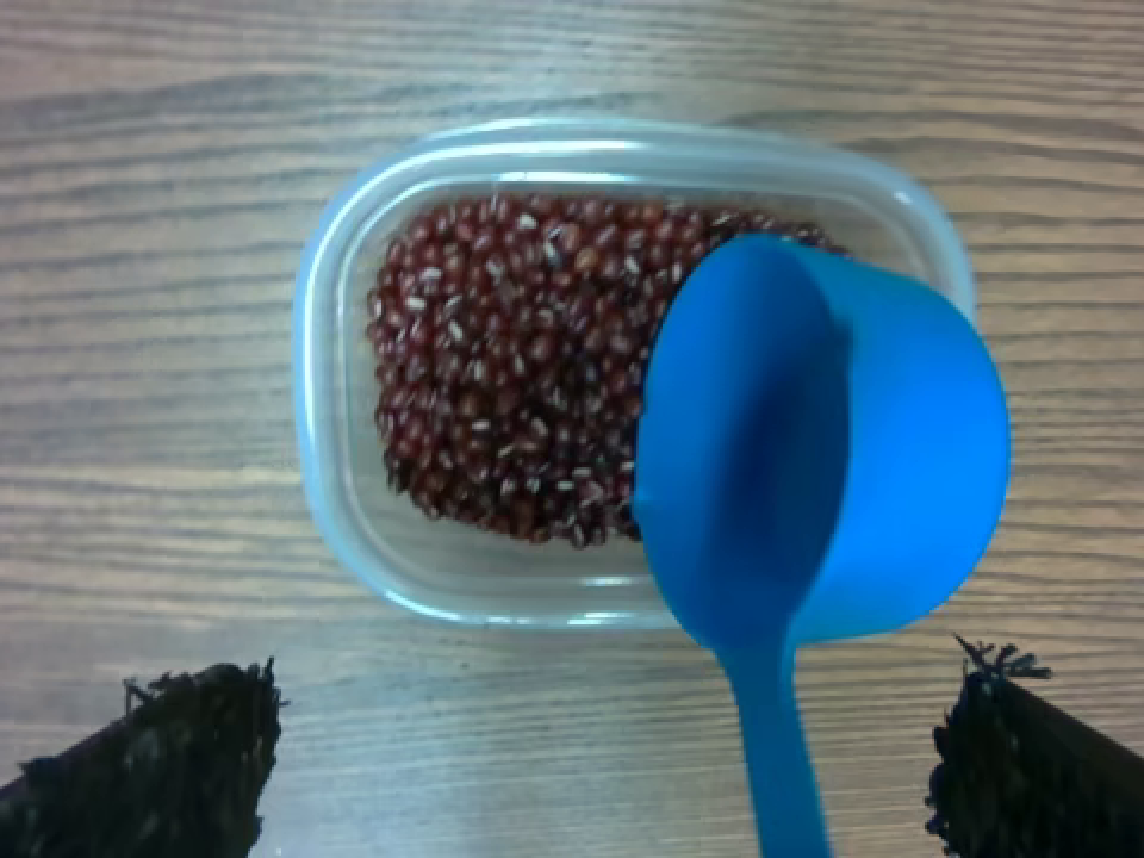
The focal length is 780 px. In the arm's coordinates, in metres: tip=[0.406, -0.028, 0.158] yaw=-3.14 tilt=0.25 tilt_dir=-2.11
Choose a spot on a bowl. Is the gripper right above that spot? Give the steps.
Bowl: pixel (468, 575)
Going straight down, the gripper lands at: (563, 469)
Error right in the picture ≈ -0.024 m
Error up in the picture ≈ -0.024 m
Picture right, in the arm's axes = (cos(yaw), sin(yaw)) = (cos(-3.14), sin(-3.14)) = (-1.000, -0.002)
Picture up, in the arm's axes = (-sin(yaw), cos(yaw)) = (0.002, -1.000)
Move = error right × picture right + error up × picture up = -0.024 × (-1.000, -0.002) + (-0.024) × (0.002, -1.000) = (0.024, 0.024) m
Goal = tip + move = (0.406, -0.028) + (0.024, 0.024) = (0.430, -0.004) m
Distance to move = √(0.024² + 0.024²) = 0.034 m
Lined up (within 0.02 m)? 0.034 ≥ 0.02, so no
